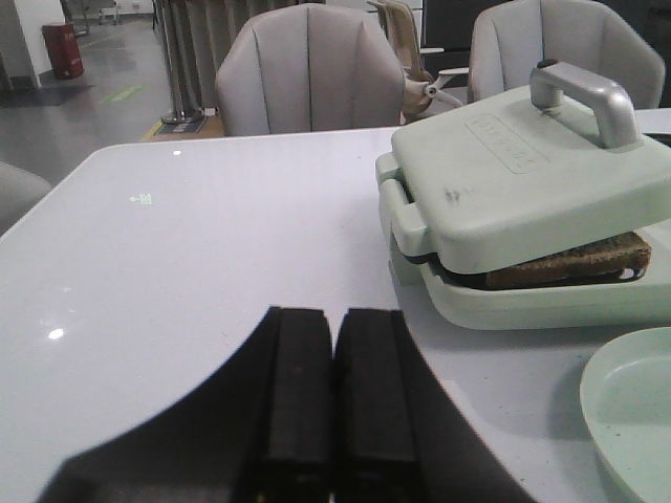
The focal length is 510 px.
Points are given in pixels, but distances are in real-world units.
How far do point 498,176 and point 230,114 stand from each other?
1085mm

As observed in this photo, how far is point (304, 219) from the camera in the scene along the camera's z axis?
23.67 inches

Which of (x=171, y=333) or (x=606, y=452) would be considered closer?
(x=606, y=452)

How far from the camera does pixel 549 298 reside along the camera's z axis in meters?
0.348

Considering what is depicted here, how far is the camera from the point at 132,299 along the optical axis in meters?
0.467

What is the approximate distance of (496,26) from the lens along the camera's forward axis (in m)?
1.295

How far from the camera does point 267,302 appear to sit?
0.452 m

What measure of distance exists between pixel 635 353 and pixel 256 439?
1.180 ft

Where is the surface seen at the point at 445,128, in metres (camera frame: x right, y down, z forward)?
(0.104, -0.096, 0.493)

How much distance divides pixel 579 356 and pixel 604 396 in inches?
1.71

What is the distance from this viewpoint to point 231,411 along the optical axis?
0.076 metres

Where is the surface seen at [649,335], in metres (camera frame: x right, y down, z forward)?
(0.216, 0.074, 0.358)

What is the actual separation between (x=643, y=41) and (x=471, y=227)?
120.6 centimetres

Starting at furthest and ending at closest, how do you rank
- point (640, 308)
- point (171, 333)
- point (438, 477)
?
point (171, 333)
point (640, 308)
point (438, 477)

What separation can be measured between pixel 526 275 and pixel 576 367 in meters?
0.077

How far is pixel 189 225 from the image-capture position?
599 millimetres

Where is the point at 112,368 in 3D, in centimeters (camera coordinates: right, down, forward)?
(-16.6, 10.4, 38.5)

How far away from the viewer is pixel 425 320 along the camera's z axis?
41.5 cm

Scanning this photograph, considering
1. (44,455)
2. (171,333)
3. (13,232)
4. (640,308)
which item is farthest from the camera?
(13,232)

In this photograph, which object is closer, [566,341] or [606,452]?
[606,452]

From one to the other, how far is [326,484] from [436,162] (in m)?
0.382

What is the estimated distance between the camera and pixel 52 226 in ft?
2.020

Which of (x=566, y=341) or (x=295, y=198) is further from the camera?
(x=295, y=198)
